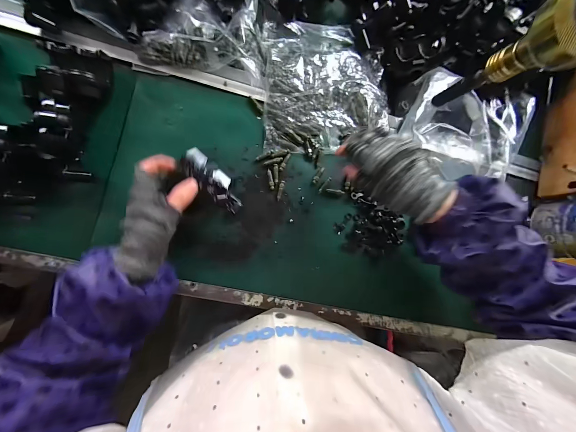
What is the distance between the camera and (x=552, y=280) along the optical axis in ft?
0.727

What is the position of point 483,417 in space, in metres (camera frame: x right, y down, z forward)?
(0.146, 0.150, 0.182)

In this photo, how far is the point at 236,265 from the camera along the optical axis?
34.0 centimetres

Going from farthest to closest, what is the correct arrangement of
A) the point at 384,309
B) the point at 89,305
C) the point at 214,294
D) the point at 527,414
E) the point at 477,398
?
the point at 384,309 > the point at 214,294 > the point at 89,305 > the point at 477,398 > the point at 527,414

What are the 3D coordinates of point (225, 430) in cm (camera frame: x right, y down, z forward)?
(-4.6, 15.7, 17.9)

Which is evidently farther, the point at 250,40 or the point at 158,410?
the point at 250,40

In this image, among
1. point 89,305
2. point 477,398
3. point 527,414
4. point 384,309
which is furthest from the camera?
point 384,309

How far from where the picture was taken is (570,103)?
1.325 ft

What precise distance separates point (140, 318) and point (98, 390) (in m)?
0.080

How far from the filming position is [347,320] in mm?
358

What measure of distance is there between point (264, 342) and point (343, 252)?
0.175 m

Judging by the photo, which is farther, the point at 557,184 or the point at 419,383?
the point at 557,184

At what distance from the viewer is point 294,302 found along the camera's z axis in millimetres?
349

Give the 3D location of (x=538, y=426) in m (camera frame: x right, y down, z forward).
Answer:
(0.174, 0.146, 0.169)

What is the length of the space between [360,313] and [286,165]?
245mm

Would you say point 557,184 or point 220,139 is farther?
point 557,184

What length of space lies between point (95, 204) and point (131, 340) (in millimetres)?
181

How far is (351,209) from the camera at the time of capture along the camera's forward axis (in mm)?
372

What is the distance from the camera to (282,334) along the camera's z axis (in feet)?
0.859

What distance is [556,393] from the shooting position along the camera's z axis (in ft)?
0.630

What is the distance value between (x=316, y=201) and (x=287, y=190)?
1.80 inches

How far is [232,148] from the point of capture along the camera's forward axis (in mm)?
348

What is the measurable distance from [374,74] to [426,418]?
42.6 centimetres
